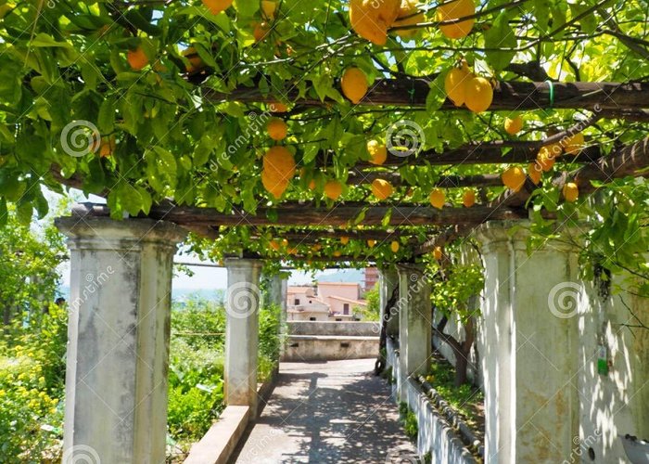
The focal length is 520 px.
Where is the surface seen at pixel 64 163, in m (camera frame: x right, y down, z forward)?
(-1.01, -0.26, 2.03)

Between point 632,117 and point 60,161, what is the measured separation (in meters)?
2.28

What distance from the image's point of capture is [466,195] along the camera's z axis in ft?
13.6

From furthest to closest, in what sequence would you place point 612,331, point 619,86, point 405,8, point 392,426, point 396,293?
point 396,293, point 392,426, point 612,331, point 619,86, point 405,8

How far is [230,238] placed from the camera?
20.0 feet

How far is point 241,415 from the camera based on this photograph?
26.5 feet

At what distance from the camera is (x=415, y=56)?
2.16 m

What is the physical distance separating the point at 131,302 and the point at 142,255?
356mm

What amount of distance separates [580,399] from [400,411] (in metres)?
4.76

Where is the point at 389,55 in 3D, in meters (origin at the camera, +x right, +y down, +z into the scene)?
(0.27, -0.74, 2.20)

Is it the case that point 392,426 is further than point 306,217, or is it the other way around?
point 392,426

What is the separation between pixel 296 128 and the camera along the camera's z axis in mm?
2639

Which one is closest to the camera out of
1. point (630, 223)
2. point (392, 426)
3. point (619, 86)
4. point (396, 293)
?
point (619, 86)

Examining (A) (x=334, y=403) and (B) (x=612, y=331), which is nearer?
(B) (x=612, y=331)

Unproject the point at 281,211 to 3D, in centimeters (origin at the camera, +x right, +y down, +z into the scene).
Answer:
(-38, -18, 456)

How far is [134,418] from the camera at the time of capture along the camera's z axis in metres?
3.77

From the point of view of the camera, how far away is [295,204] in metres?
4.62

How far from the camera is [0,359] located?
725 centimetres

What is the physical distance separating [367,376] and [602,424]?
949 cm

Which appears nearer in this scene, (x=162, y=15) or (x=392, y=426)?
(x=162, y=15)

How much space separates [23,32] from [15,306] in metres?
12.8

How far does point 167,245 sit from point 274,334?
917 cm

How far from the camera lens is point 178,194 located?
243 cm
